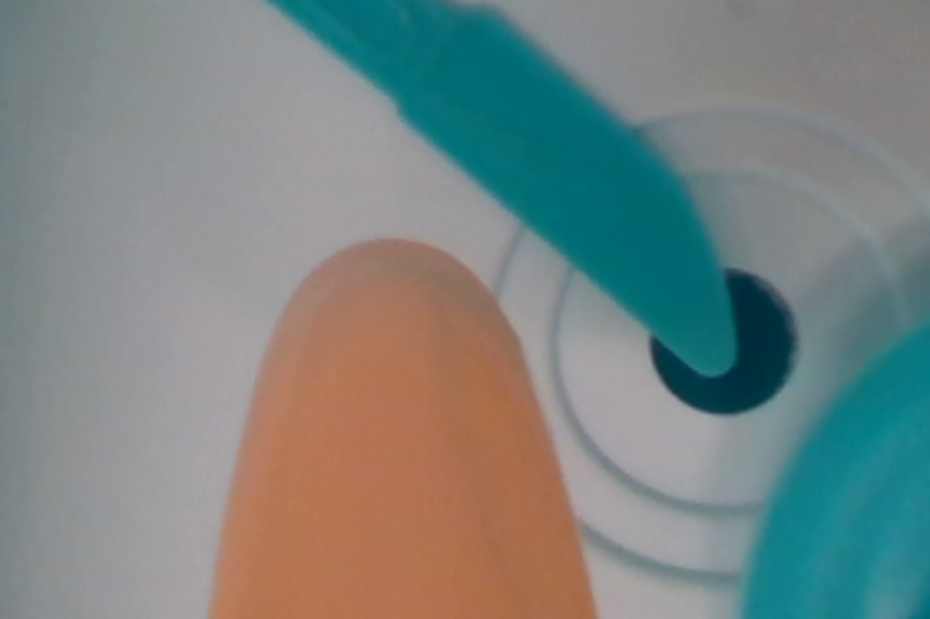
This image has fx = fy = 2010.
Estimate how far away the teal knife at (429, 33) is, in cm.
24.3
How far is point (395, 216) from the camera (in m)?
0.250
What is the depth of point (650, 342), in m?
0.251
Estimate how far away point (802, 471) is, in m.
0.242
